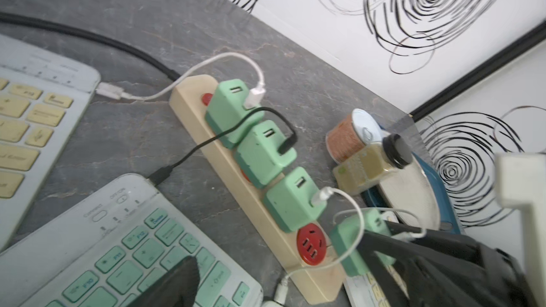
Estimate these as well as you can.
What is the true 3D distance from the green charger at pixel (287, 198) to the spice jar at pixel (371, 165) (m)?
0.145
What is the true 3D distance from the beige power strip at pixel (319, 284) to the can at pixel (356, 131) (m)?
0.191
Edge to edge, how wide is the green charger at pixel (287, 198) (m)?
0.048
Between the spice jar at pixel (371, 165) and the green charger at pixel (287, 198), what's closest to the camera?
green charger
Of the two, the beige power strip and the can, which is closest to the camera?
beige power strip
